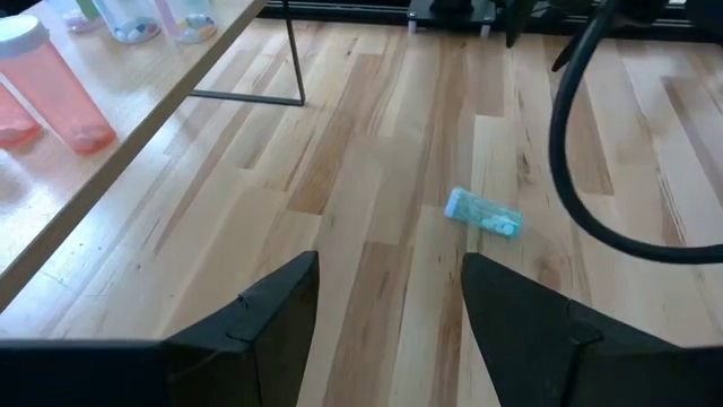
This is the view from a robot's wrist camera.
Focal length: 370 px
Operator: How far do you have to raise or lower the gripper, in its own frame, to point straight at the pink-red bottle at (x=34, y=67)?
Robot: up by 5.9 centimeters
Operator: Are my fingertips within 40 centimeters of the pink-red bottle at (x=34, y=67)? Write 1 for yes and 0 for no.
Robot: 1
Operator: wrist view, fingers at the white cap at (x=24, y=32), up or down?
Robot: up
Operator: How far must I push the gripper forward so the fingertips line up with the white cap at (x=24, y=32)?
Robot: approximately 7.3 centimeters
